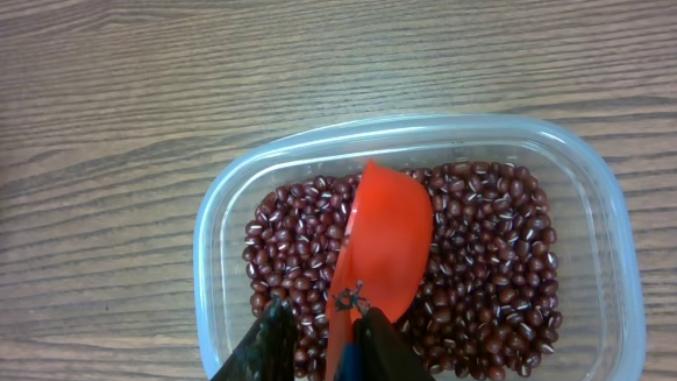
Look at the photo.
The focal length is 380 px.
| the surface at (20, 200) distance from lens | 24.2 cm |
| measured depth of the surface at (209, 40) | 23.1 cm |
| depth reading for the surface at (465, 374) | 16.1 cm |
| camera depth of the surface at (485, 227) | 17.0 cm |
